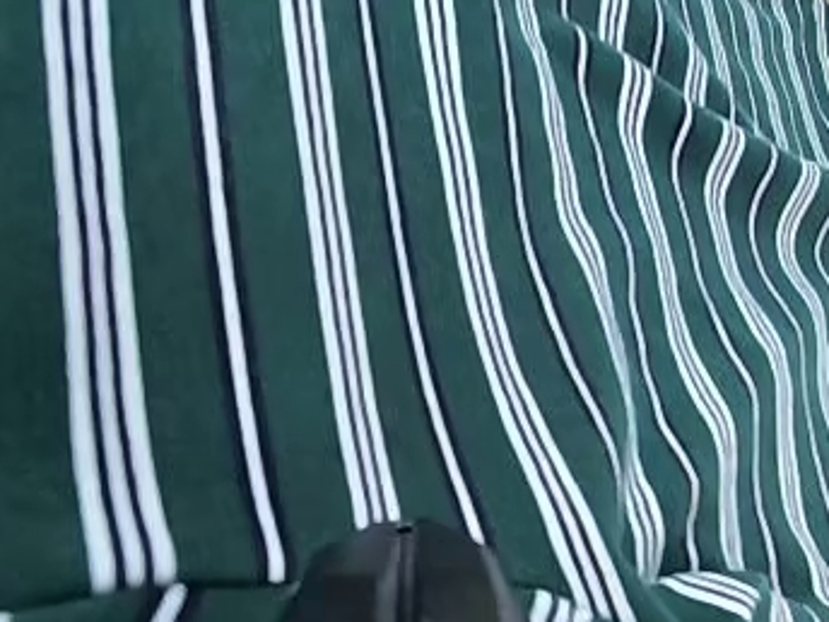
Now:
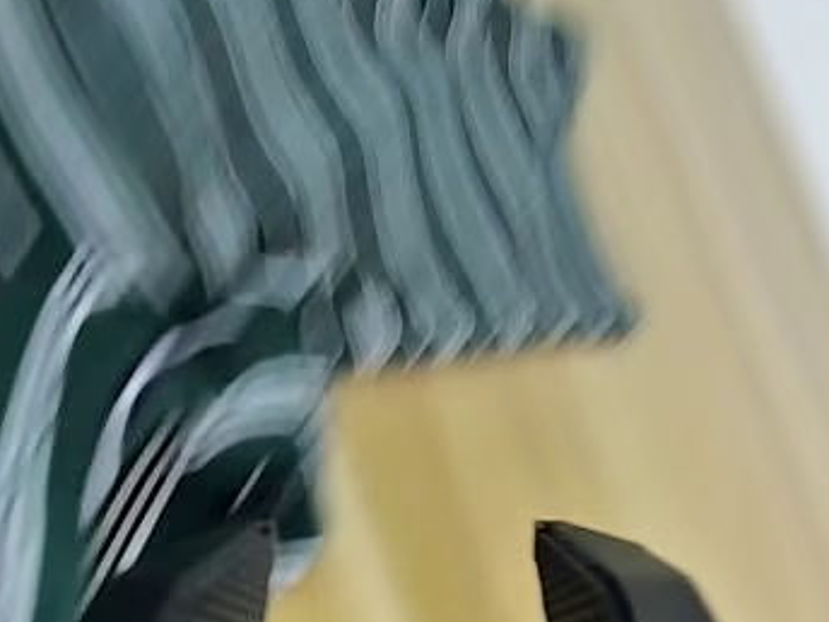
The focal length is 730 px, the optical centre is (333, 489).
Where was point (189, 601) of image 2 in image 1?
on the gripper
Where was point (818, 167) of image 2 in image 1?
out of view
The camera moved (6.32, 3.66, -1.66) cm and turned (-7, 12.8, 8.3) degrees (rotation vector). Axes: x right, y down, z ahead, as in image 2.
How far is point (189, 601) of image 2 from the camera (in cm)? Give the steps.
Match in image 1: it moves with the camera, so can't triangulate
Depth by eye ≈ 7.3 cm
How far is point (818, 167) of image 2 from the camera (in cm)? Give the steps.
Match in image 1: out of view, so can't triangulate
Depth by eye ≈ 63.0 cm
